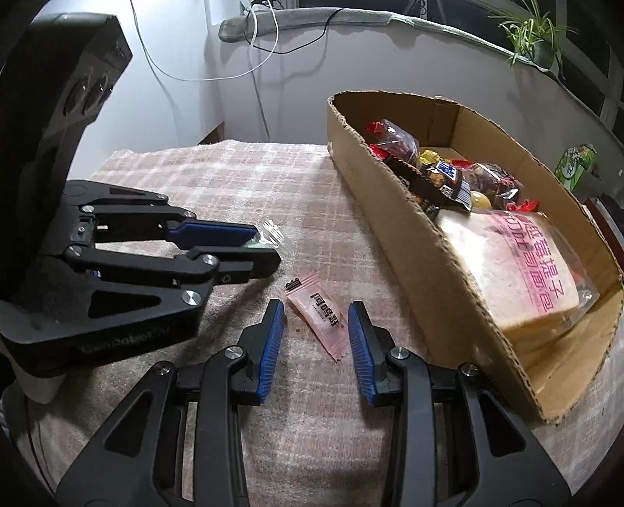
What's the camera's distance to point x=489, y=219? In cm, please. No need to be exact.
~12 centimeters
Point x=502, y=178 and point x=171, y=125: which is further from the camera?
Point x=171, y=125
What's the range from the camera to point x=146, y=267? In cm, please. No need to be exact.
~7 centimeters
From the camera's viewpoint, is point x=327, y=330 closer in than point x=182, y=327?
No
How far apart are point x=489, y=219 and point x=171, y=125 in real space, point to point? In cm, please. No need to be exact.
~58 centimeters
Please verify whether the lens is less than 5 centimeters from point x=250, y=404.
No
